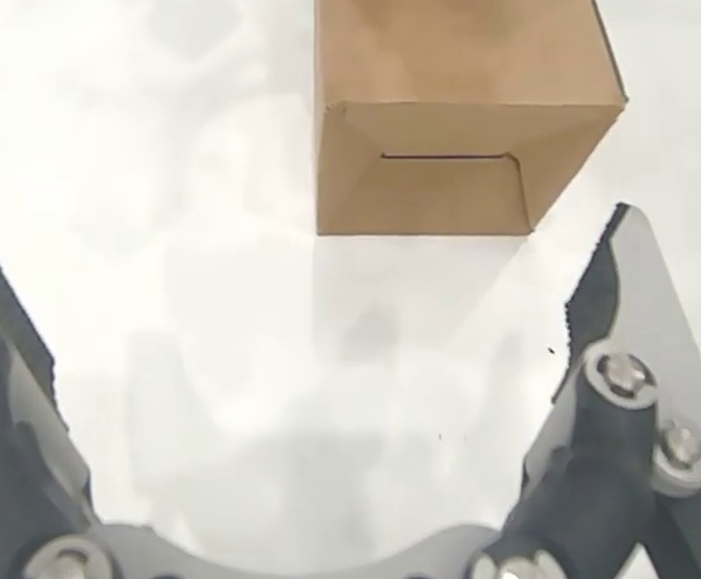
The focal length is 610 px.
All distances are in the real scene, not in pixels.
The Euclidean distance from pixel 479,83 to pixel 458,107 measures 1 cm.
From the camera, pixel 697,10 is more distant than pixel 458,107 by 12 cm.
The image puts pixel 479,83 at a depth of 16 cm.
The camera sees pixel 373,227 at a depth of 22 cm.
